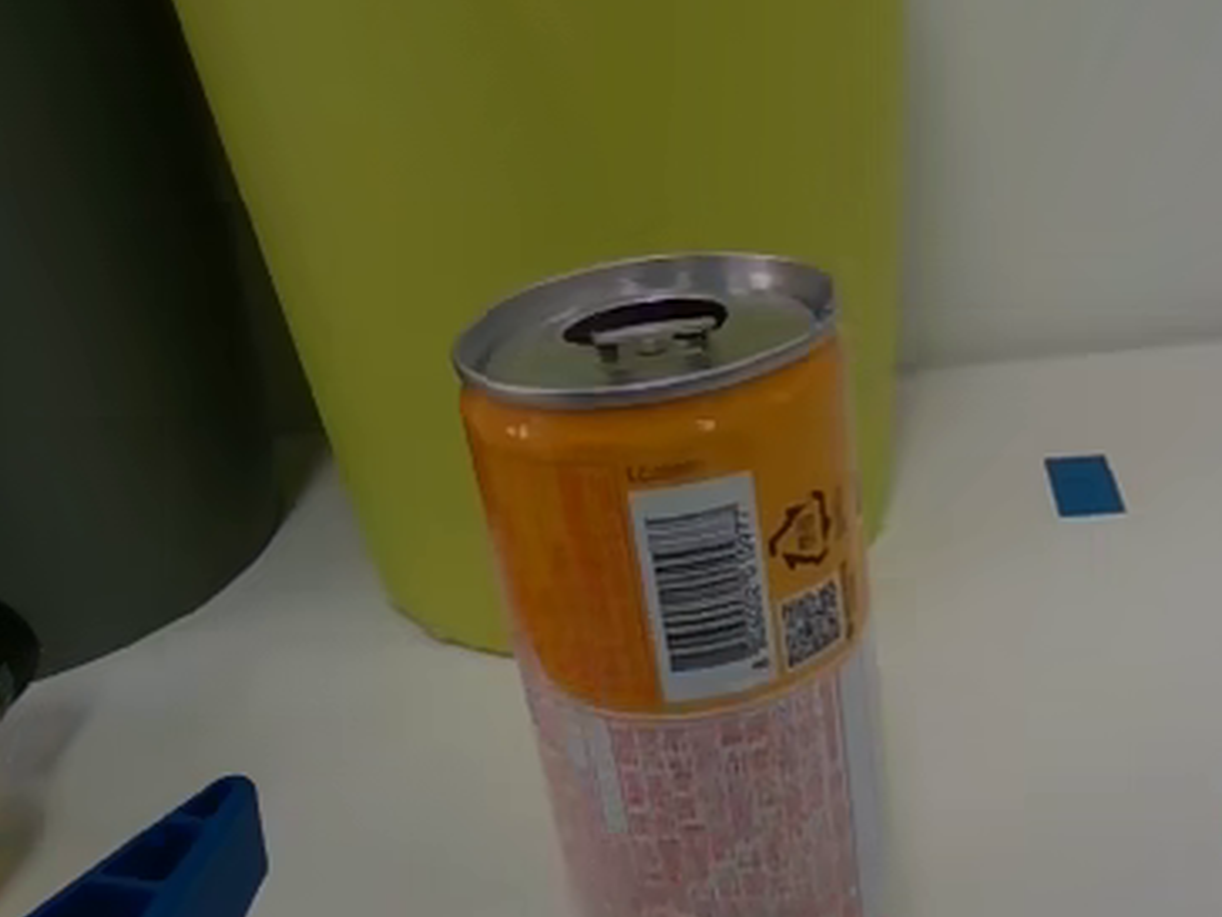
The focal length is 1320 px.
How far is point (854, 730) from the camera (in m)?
0.18
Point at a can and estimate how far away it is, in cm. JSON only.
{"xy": [673, 508], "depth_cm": 15.5}
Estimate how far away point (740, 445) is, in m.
0.15
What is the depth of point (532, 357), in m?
0.17
